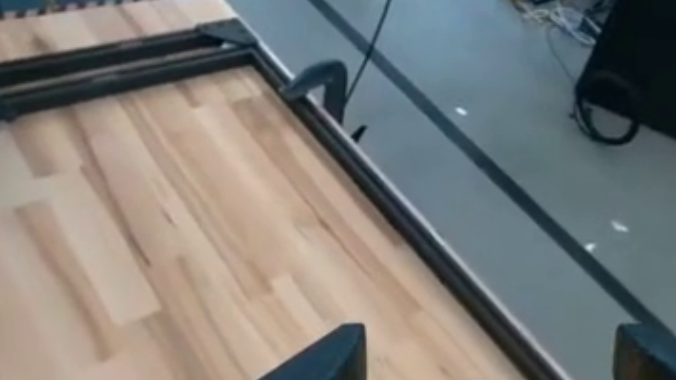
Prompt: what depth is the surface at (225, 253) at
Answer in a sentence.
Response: It's about 2.1 feet away.

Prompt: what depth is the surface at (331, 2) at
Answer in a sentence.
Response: It's about 9.1 feet away.

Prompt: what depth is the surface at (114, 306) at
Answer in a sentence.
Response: It's about 1.9 feet away.

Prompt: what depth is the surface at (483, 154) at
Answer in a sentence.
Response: It's about 7.1 feet away.

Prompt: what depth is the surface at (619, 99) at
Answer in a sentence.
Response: It's about 7.5 feet away.

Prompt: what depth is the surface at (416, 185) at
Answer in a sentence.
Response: It's about 6.5 feet away.

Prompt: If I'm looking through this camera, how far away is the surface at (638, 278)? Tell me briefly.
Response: Around 5.9 feet.

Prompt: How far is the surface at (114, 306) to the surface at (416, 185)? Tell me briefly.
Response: roughly 4.9 feet

